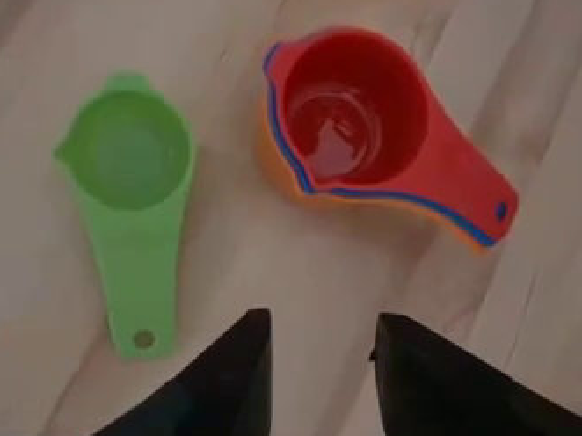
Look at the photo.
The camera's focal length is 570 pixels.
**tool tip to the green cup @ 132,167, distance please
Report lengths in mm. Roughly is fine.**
196 millimeters

